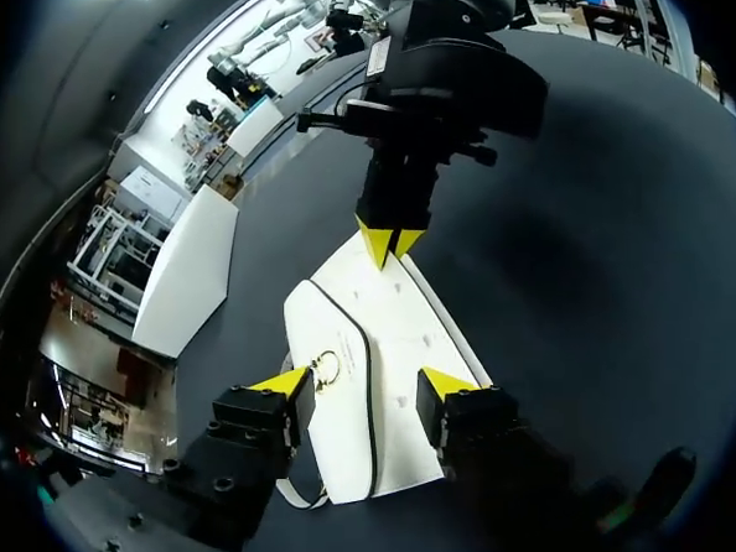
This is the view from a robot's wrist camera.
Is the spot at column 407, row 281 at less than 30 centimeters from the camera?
yes

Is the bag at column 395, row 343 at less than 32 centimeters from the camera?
yes

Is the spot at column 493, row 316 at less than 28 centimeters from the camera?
yes

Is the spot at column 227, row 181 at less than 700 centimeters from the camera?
yes

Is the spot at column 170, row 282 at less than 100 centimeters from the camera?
yes

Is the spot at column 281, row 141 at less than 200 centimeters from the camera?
yes

